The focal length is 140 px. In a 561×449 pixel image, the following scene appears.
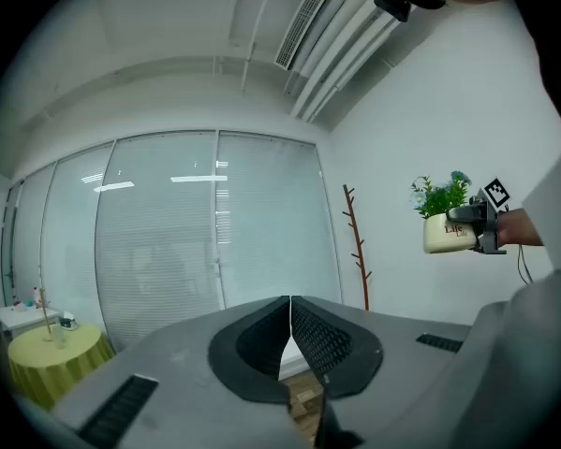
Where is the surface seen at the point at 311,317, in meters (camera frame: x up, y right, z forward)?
(-0.057, 0.019, 0.076)

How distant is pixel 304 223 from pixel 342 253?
48.7 cm

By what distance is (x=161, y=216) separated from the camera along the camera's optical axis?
803mm

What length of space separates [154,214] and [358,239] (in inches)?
61.72

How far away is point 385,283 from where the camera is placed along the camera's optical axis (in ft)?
3.185

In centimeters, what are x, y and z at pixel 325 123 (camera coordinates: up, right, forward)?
(131.0, 57.1, 156.1)

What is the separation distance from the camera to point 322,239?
1.245 m

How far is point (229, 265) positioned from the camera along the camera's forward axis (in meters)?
0.940

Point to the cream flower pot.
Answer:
(450, 235)

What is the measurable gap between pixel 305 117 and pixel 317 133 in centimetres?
22.6

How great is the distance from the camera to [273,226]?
110.1cm

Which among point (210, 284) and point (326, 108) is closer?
point (210, 284)

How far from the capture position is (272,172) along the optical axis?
117.2 centimetres

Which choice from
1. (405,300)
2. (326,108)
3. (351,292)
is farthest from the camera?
(326,108)

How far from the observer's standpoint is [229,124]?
1090 mm

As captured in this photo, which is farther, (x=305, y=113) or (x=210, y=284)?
(x=305, y=113)

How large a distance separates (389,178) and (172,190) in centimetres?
166.1

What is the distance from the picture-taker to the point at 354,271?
1283 millimetres
